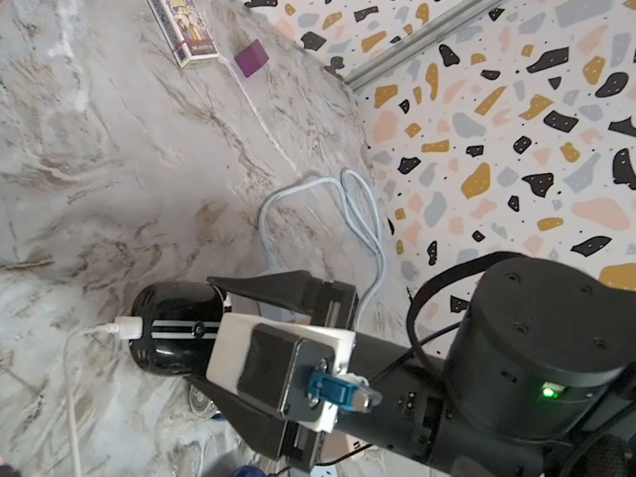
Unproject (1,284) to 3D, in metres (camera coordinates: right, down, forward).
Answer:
(-0.198, 0.027, 0.239)

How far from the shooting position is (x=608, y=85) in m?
0.765

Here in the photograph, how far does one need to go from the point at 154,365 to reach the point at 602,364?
211 mm

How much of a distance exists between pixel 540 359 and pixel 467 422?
0.219 ft

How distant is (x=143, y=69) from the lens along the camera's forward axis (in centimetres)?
40.4

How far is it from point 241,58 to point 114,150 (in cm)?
26.7

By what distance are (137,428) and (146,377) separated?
34mm

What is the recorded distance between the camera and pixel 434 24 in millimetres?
874

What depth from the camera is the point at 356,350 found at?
0.259 metres

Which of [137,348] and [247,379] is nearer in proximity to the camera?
[247,379]

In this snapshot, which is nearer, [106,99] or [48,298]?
[48,298]

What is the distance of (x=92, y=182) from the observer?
317mm

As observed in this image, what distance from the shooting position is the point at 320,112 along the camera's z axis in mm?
744

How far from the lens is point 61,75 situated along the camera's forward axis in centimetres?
31.9

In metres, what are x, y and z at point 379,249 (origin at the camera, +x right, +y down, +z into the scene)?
(0.095, 0.018, 0.759)

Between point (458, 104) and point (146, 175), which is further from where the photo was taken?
point (458, 104)

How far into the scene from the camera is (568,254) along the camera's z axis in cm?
78.1
